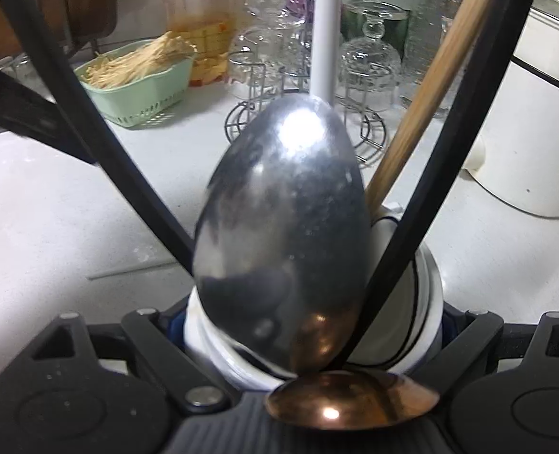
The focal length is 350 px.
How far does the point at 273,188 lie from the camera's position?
0.069 meters

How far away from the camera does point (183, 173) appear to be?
12.25 inches

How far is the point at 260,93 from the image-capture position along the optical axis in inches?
14.18

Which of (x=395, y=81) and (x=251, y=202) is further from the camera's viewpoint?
(x=395, y=81)

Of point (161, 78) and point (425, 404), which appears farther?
point (161, 78)

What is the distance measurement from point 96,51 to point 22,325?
0.444m

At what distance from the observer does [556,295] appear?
211mm

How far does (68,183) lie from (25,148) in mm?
134

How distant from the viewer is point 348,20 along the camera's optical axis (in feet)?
0.970

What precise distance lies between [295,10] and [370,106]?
0.127m

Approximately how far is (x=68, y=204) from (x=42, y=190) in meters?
0.050

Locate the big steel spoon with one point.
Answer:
(285, 244)

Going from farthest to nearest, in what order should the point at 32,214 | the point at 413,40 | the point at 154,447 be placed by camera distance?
the point at 413,40 → the point at 32,214 → the point at 154,447

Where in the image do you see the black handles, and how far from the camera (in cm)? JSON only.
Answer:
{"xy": [475, 115], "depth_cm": 5.5}

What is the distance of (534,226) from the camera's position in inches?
10.30

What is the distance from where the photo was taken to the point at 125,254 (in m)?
0.248

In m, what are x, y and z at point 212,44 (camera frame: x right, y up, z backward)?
(-0.090, 0.233, -0.406)

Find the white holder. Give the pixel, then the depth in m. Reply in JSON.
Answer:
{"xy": [418, 311], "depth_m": 0.089}

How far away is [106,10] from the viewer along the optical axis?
1.212 feet

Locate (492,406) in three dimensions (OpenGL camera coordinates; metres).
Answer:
(0.036, -0.032, -0.048)
